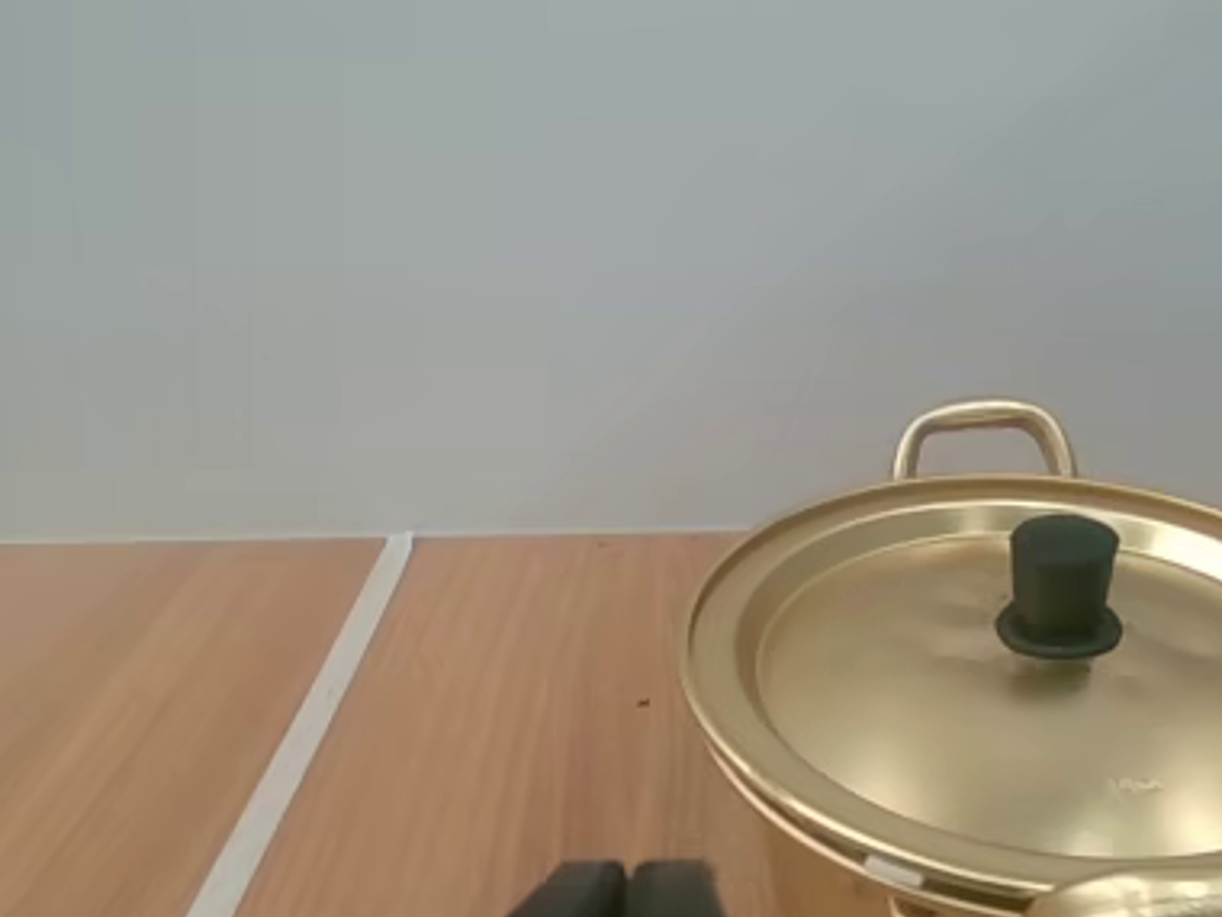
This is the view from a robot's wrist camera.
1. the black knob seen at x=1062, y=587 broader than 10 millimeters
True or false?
true
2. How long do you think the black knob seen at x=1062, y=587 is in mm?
about 31 millimeters
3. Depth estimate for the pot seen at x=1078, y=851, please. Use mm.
about 234 millimeters
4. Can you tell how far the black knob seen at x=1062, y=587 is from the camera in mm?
about 270 millimeters
